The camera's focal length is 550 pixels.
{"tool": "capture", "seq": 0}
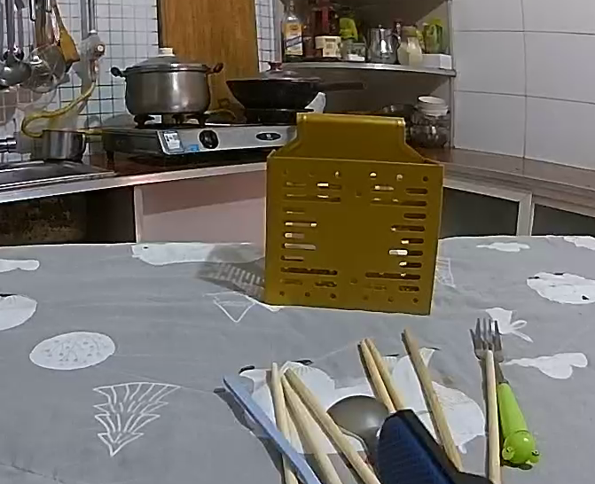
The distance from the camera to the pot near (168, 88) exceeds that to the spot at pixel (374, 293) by 37.9 in.
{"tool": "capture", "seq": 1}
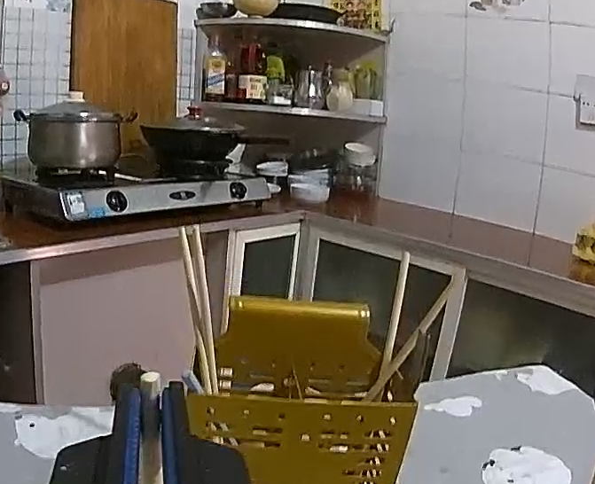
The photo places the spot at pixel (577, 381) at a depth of 50.8 in.
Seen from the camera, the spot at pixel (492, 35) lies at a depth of 72.1 in.
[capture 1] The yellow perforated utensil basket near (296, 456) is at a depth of 13.3 in.
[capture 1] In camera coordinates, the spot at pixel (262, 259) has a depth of 64.0 in.
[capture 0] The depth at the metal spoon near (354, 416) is 12.2 in.
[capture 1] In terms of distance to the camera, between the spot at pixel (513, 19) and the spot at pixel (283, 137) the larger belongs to the spot at pixel (283, 137).
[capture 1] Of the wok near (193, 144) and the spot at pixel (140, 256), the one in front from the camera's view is the spot at pixel (140, 256).
